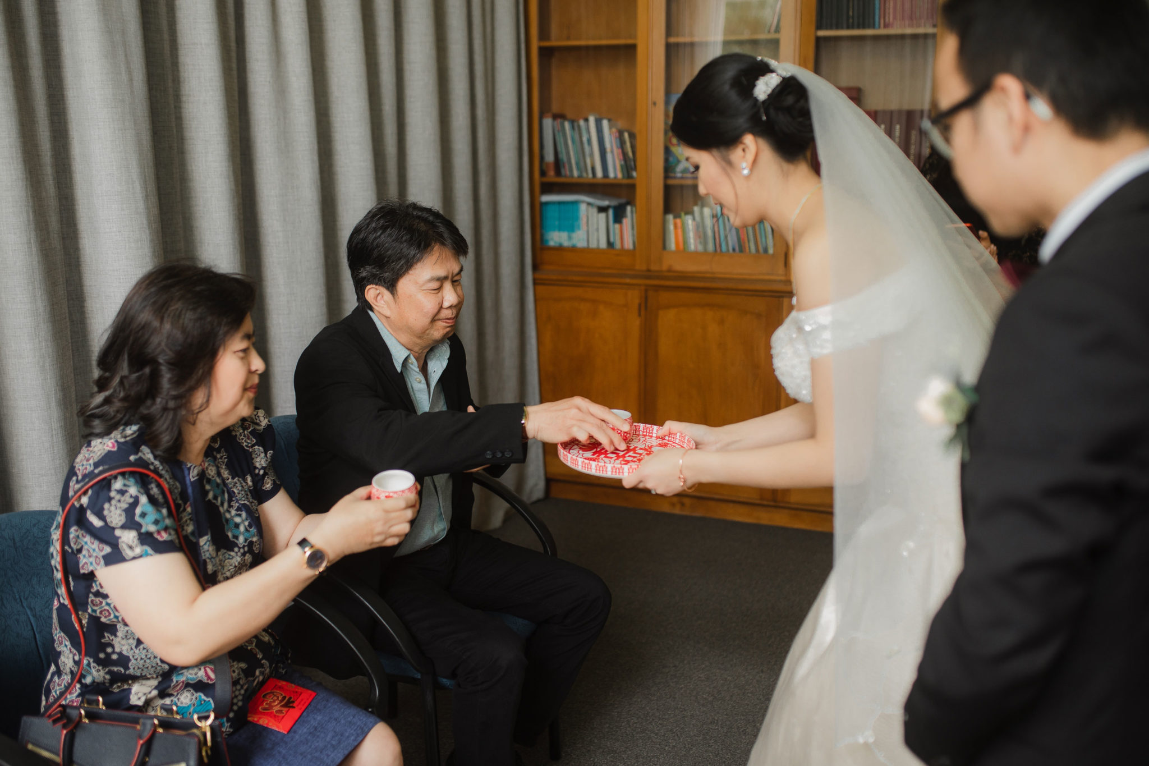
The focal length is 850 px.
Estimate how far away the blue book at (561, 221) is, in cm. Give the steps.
Opposite edges: (564, 201), (564, 246)
Actual size ≈ 20.8 cm
Apparent size = 246 - 201 = 45 px
Distance = focal length · actual size / apparent size = 850 · 20.8 / 45 = 392.9 cm
